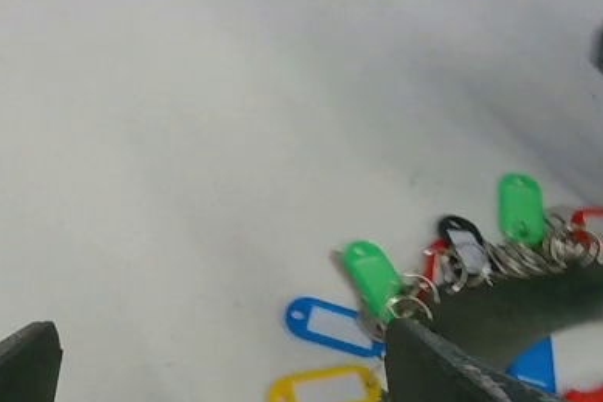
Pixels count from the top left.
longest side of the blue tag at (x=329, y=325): 0.04 m
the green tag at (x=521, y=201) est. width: 0.02 m
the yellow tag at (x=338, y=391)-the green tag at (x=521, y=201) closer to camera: The yellow tag
